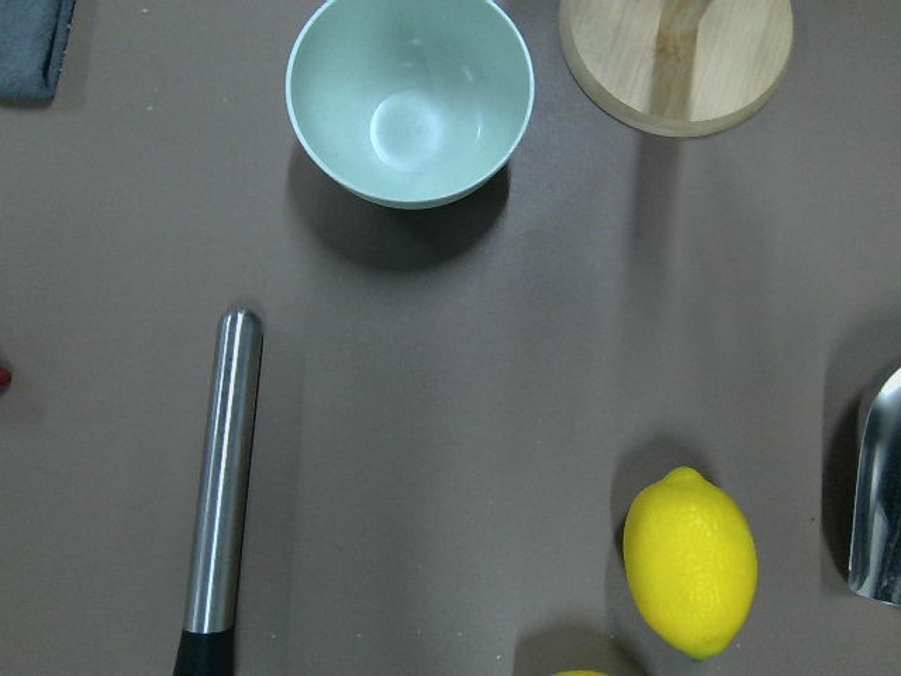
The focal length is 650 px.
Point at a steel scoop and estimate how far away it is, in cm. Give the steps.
Location: (874, 566)
Endpoints: (874, 386), (874, 599)
Size in pixels = 599 - 386 = 213 px
Actual size ≈ 11.9 cm
Distance from the camera = focal length × actual size / size in pixels = 650 × 11.9 / 213 = 36.3 cm
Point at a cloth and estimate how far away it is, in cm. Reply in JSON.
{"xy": [33, 24], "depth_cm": 40.0}
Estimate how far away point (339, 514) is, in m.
0.368
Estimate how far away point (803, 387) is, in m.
0.386
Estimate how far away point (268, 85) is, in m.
0.409
